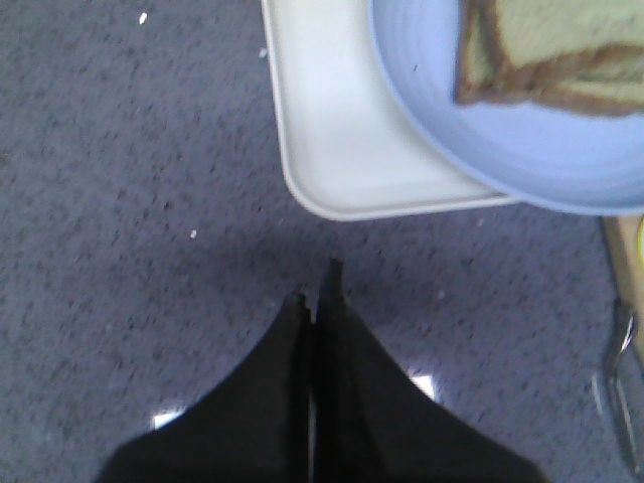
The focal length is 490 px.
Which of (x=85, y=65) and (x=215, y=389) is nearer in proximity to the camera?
(x=215, y=389)

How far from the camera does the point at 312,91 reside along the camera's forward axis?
294mm

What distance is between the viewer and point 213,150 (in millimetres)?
287

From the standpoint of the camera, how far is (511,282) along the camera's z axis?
278mm

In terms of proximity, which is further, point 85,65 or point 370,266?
point 85,65

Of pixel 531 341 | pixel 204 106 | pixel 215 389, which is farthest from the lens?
pixel 204 106

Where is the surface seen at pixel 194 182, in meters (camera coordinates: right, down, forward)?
(-0.074, -0.021, 0.283)

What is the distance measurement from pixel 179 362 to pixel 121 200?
9.7 centimetres

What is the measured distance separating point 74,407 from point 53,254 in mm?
83

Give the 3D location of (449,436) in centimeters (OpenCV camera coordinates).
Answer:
(1.7, 2.8, 6.5)

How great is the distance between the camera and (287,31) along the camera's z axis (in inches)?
11.82

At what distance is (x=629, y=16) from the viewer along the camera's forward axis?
24.9 centimetres

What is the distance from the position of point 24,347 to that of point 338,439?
0.827 feet

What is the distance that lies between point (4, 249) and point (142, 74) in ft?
0.411

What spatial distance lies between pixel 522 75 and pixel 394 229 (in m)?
0.105

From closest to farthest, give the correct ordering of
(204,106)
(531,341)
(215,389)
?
(215,389), (531,341), (204,106)

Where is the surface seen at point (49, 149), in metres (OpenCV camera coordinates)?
(-0.157, -0.040, 0.286)

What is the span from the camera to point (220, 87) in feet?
0.966

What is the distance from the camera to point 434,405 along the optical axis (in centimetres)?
7.5

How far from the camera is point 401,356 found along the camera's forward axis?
269mm

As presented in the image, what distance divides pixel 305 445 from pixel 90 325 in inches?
8.91

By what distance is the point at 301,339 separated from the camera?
10.5 centimetres
